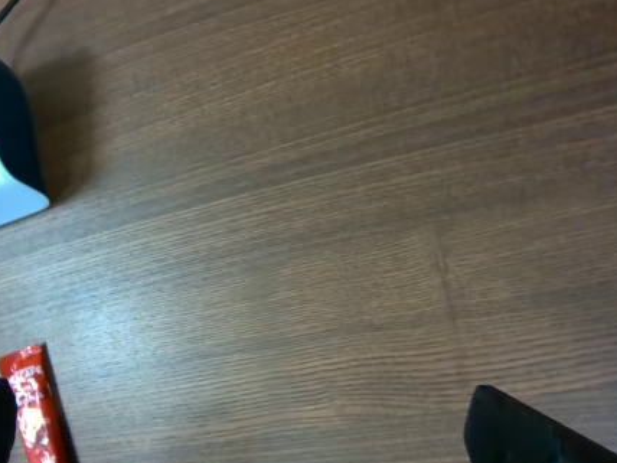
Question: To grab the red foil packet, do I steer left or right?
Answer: left

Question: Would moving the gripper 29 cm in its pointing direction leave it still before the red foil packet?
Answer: no

